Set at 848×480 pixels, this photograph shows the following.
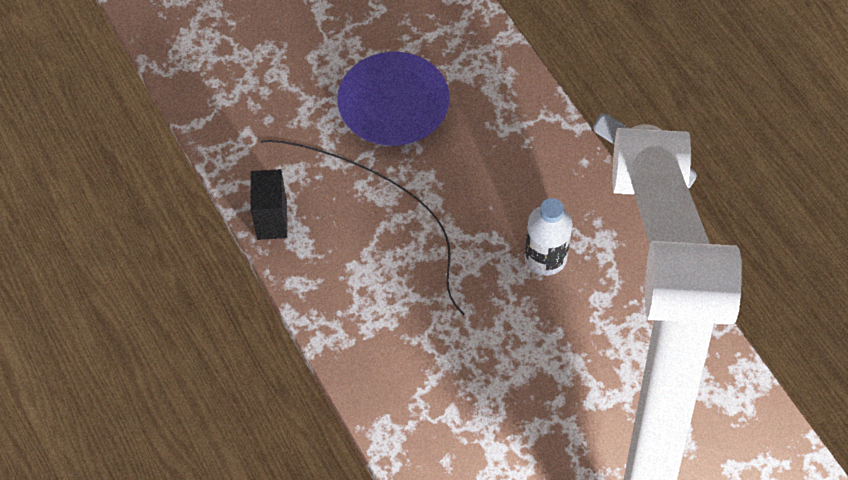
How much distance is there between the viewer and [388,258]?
207.8 cm

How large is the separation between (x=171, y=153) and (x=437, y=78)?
43.07 inches

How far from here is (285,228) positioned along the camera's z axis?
6.789 feet

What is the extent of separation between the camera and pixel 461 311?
2.035m

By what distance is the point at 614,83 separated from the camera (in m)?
3.214

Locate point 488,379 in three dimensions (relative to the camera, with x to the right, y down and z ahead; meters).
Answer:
(0.085, 0.185, 1.991)

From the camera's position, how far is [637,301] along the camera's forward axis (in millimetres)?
2043

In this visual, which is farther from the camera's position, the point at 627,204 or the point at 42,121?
the point at 42,121

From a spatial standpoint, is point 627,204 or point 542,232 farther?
point 627,204

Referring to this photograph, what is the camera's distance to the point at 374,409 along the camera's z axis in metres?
1.973

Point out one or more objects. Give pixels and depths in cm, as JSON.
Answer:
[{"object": "bottle", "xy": [548, 238], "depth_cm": 197.7}]

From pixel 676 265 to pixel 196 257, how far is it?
1804 millimetres

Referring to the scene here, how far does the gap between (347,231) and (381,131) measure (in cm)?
16.7

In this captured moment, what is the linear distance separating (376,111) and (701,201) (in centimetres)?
109.7

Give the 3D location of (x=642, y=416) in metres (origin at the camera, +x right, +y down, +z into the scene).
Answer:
(0.221, 0.179, 1.525)

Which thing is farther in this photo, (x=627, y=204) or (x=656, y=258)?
(x=627, y=204)

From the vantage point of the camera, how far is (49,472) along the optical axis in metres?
2.814

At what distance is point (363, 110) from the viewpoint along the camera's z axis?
2189mm
